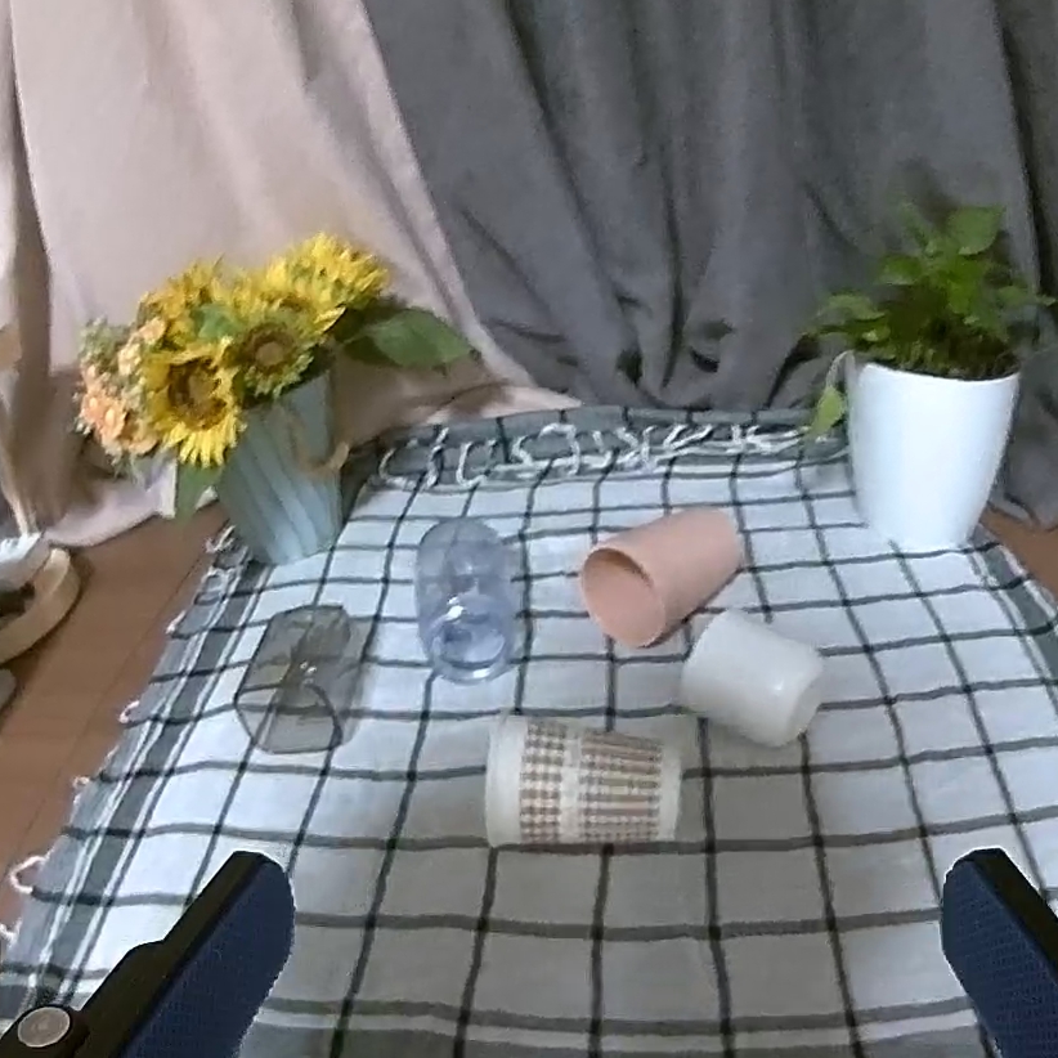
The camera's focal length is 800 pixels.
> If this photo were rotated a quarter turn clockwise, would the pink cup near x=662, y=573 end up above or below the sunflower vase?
below
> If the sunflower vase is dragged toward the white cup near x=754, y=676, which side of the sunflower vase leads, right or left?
right
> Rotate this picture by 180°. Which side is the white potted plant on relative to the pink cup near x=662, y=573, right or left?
left
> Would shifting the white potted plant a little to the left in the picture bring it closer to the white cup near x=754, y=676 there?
yes
